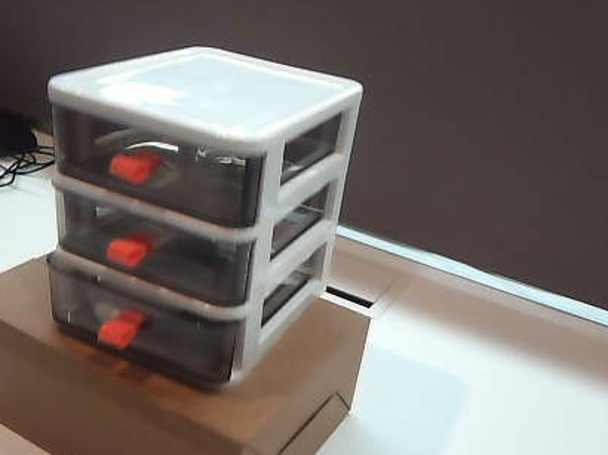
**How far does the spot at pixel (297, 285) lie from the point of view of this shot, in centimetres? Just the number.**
47.7

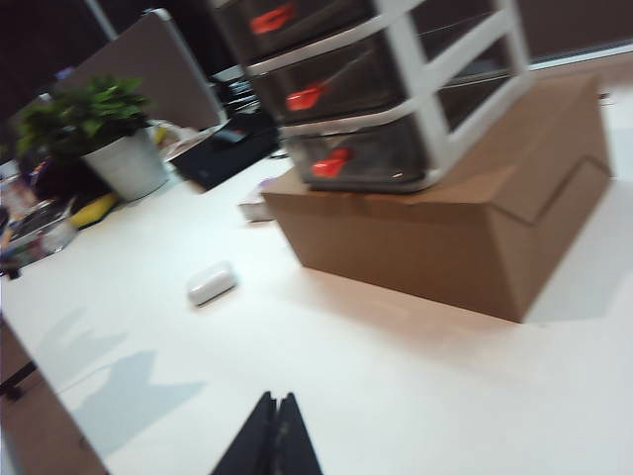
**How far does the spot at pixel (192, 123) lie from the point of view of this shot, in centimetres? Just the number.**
141.7

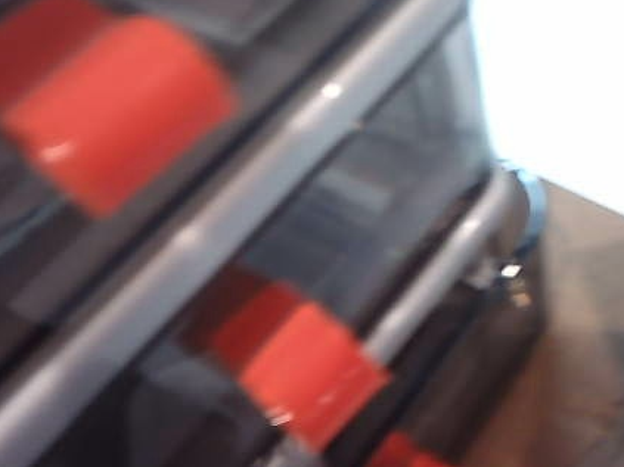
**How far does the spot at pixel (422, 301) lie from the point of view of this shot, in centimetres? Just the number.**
11.7

